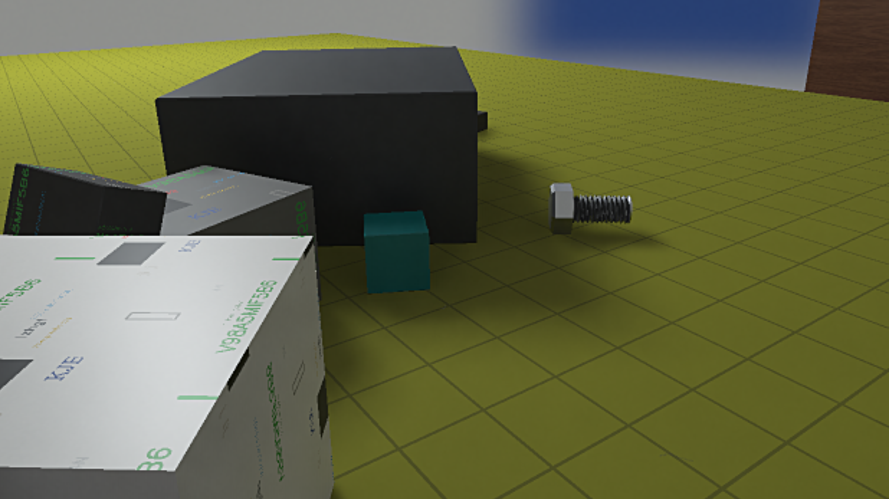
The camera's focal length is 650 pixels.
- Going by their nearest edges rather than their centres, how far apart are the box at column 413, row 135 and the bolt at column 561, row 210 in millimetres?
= 41
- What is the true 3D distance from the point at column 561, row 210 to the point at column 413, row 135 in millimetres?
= 90
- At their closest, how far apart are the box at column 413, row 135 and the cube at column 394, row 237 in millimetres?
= 25
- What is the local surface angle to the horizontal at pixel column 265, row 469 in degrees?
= 90
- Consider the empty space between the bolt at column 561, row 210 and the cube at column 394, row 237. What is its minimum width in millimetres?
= 76
